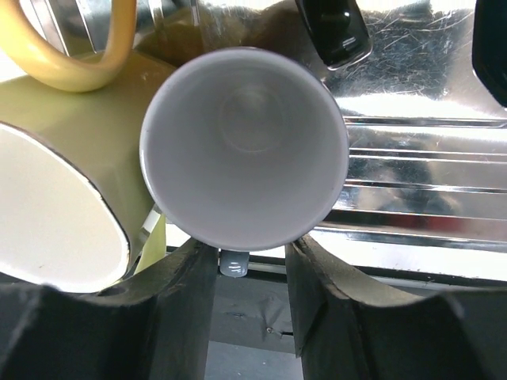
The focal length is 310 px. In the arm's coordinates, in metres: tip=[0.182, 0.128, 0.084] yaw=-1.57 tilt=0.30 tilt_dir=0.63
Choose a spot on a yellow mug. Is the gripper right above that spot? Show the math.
Yellow mug: at (60, 71)
Where the gripper would land: (271, 159)
Offset right in the picture ≈ -0.053 m
Offset up in the picture ≈ 0.078 m
Picture right, in the arm's axes = (cos(yaw), sin(yaw)) = (cos(-1.57), sin(-1.57)) = (0.001, -1.000)
Picture up, in the arm's axes = (-sin(yaw), cos(yaw)) = (1.000, 0.001)
Move = offset right * picture right + offset up * picture up = -0.053 * (0.001, -1.000) + 0.078 * (1.000, 0.001) = (0.078, 0.053) m
Target = tip + move = (0.182, 0.128) + (0.078, 0.053) = (0.260, 0.181) m
Distance to move = sqrt(0.078^2 + 0.053^2) = 0.094 m
Lined up (within 0.02 m)? 0.094 >= 0.02, so no
